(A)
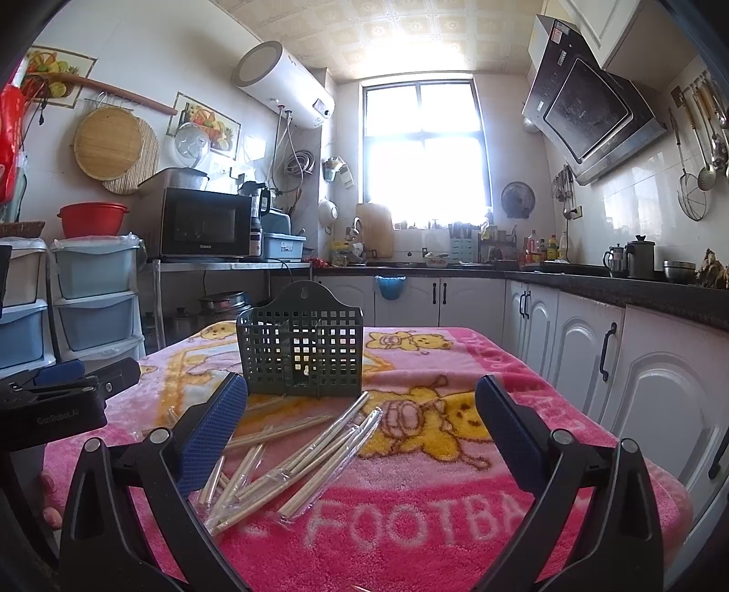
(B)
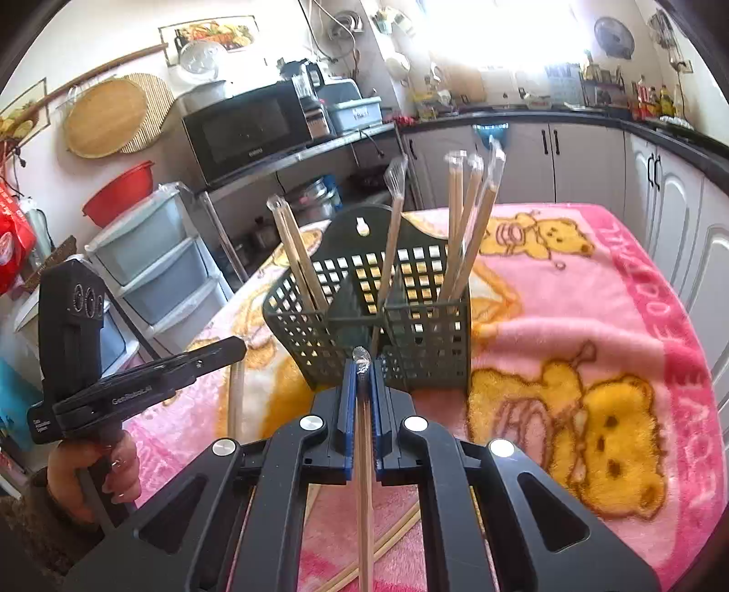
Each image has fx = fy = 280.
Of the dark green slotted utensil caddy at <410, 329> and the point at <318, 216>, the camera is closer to the dark green slotted utensil caddy at <410, 329>.
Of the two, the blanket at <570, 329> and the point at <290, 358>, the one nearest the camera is the blanket at <570, 329>.
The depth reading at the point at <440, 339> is 0.21 m.
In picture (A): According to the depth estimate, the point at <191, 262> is 0.90 m from the camera.
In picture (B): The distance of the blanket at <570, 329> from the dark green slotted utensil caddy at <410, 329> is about 0.18 m.
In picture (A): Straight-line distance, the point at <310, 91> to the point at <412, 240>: 1.45 m.
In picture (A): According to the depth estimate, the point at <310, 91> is 1.59 m from the camera.
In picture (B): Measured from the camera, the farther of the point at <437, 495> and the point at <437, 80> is the point at <437, 80>.
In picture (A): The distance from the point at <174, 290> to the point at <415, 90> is 2.72 m.
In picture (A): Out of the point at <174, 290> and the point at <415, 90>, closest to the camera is the point at <174, 290>.
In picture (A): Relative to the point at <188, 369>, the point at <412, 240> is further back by 1.78 m.
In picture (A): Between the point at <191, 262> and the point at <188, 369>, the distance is 0.62 m.
